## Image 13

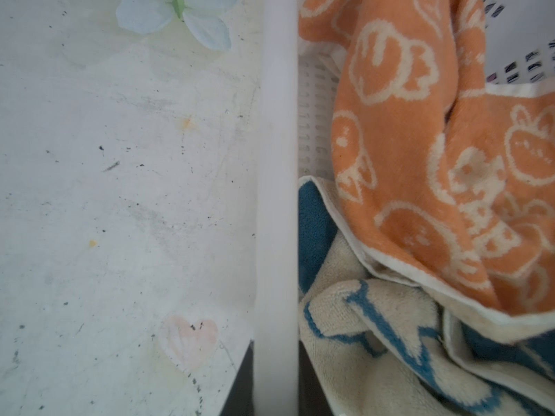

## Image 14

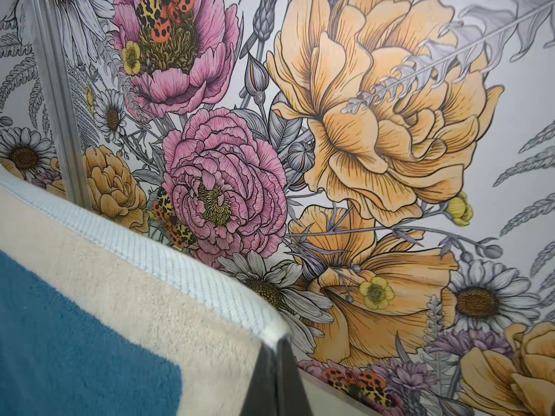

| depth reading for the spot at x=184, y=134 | 51.6 cm. |
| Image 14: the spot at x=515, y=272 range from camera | 32.9 cm. |
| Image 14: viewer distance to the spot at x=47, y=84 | 59.3 cm. |
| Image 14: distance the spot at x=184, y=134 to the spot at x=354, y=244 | 41.4 cm. |
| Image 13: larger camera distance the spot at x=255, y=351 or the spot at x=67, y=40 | The spot at x=67, y=40. |
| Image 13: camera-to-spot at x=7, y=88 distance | 15.7 cm. |
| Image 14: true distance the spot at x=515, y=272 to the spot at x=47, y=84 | 102.3 cm. |
